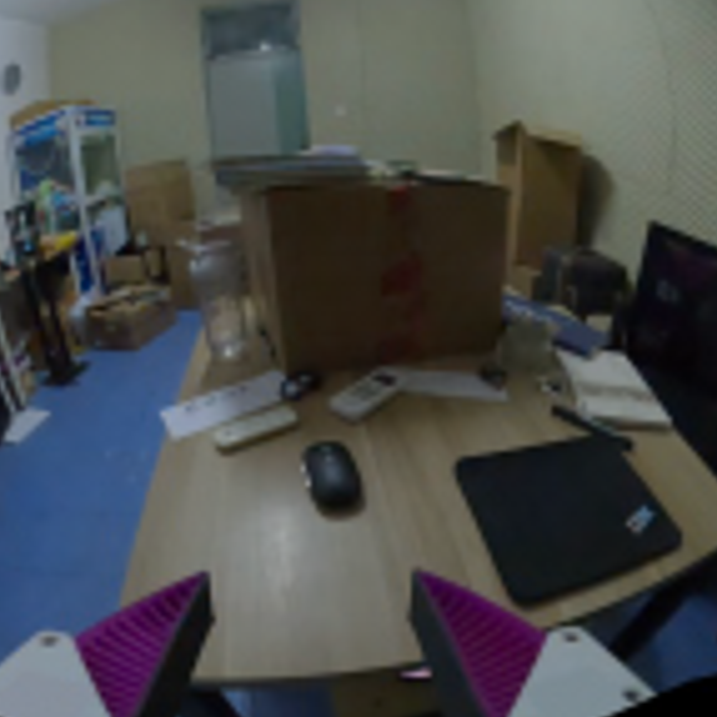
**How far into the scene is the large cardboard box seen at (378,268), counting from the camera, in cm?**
Approximately 67.0 cm.

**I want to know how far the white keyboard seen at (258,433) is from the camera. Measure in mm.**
564 mm, roughly.

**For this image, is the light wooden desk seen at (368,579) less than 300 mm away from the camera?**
no

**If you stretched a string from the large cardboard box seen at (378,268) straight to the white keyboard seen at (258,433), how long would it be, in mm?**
Somewhere around 309 mm.

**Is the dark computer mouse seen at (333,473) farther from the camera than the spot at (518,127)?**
no

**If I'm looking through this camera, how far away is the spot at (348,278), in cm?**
Estimated at 66.5 cm.

